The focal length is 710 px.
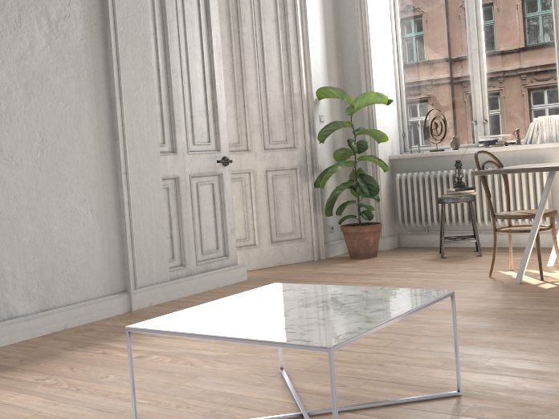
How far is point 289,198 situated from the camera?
664 cm

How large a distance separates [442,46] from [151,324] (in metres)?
5.42

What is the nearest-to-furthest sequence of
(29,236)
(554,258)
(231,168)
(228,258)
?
(29,236), (554,258), (228,258), (231,168)

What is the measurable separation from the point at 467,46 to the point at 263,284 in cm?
322

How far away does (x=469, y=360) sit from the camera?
3102 millimetres

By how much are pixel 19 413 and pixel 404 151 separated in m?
5.25

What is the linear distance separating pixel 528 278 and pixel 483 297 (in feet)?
2.32

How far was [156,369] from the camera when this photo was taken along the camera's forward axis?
340cm

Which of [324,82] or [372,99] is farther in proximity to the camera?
[324,82]

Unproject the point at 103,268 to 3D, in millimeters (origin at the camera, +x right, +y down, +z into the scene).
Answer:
(-1165, 388, 4790)

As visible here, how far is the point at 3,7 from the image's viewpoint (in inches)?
167

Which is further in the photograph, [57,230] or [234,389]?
[57,230]

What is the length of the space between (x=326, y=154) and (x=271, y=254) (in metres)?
1.17

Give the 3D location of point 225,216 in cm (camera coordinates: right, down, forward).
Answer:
(-44, 5, 579)

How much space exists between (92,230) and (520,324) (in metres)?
2.72

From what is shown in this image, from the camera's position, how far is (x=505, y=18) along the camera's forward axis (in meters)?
6.64

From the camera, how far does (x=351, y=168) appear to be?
7244 mm

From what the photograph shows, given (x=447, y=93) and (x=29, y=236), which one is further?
(x=447, y=93)

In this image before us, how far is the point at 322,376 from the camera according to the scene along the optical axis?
10.1ft

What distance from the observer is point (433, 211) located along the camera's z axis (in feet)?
22.4

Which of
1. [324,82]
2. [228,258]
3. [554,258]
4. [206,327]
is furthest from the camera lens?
[324,82]

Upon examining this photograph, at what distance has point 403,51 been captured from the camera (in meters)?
7.32

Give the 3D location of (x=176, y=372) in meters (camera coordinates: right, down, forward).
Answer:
(-0.47, 0.75, 3.32)
